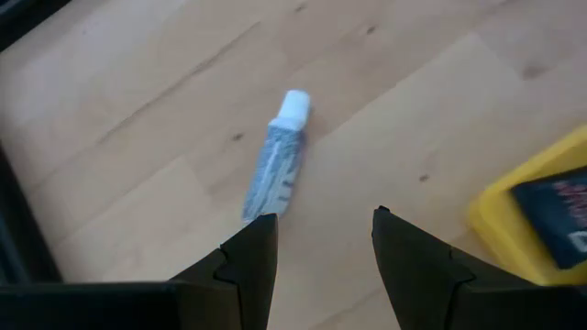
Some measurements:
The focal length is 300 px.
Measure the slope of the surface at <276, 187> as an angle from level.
Around 43 degrees.
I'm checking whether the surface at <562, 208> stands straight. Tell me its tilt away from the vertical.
Around 74 degrees.
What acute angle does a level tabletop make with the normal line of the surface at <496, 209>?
Around 83 degrees.
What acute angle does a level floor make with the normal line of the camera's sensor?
Around 77 degrees.
